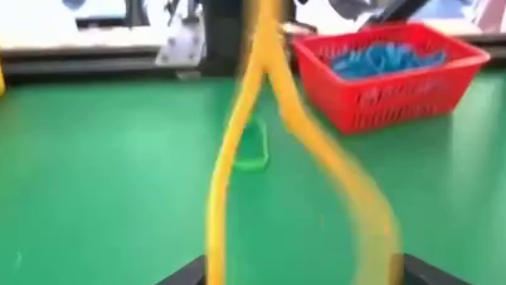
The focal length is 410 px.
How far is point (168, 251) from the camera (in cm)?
26.8
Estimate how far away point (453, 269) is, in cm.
25.3
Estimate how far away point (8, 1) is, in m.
3.235
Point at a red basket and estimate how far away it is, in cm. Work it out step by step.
Location: (370, 104)
Opposite edges: (305, 88), (486, 61)
Span in pixels = sqrt((486 - 305)^2 + (88 - 61)^2) = 183 px
Physical span: about 16.1 cm
Depth = focal length * physical span / span in pixels = 410 * 16.1 / 183 = 36.1 cm
